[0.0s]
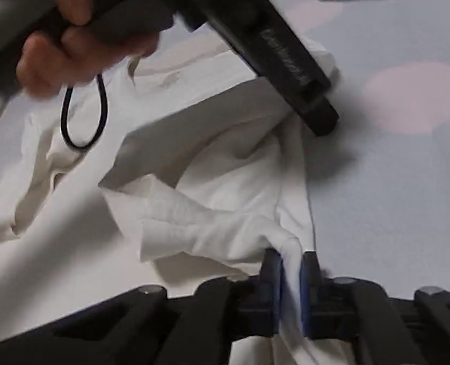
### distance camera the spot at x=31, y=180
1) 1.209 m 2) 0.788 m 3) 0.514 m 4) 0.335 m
4)

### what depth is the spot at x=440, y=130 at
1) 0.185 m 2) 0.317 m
1)

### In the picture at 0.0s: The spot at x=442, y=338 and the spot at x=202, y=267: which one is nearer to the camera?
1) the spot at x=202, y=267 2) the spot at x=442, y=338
2)

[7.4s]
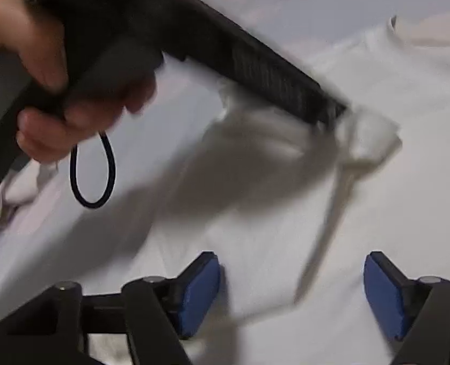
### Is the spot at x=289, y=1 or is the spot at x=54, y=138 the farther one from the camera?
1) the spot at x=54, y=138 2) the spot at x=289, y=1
2)

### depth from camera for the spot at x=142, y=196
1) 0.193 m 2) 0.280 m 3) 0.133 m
2)

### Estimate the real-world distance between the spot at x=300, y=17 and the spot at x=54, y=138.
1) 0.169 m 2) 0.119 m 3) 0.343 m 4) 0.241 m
3)

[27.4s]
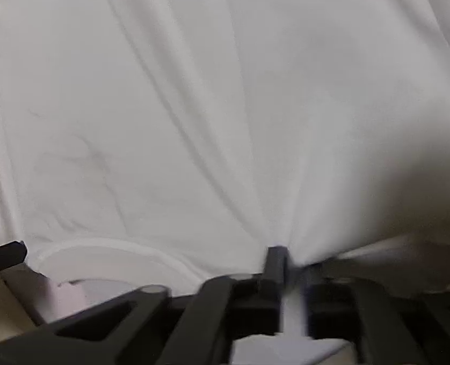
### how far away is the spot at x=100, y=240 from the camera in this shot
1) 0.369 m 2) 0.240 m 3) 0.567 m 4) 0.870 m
2)

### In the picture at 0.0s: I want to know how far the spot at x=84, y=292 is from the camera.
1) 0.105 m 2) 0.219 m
2)

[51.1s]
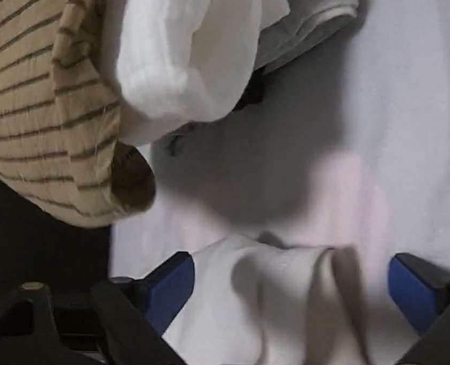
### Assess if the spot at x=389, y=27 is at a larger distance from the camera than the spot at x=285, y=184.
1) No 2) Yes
1)

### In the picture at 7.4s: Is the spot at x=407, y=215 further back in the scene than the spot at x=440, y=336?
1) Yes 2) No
1)

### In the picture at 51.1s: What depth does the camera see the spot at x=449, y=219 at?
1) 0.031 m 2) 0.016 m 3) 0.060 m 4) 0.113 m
4)

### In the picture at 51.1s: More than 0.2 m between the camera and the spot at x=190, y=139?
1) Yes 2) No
1)

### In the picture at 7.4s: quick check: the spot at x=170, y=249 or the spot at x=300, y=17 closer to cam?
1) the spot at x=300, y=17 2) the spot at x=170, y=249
2)

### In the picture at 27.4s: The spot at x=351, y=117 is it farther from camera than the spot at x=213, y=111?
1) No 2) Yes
1)

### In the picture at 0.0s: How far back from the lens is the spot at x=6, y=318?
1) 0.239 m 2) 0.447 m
1)

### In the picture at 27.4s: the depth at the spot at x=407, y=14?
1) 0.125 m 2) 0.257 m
1)

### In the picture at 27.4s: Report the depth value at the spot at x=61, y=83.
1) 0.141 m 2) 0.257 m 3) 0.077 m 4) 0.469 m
2)

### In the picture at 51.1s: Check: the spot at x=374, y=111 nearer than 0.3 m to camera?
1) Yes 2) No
1)

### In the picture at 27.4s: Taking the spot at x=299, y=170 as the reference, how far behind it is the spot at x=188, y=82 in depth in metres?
0.023 m

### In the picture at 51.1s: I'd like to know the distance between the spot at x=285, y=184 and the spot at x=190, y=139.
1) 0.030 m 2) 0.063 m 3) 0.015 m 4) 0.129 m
4)

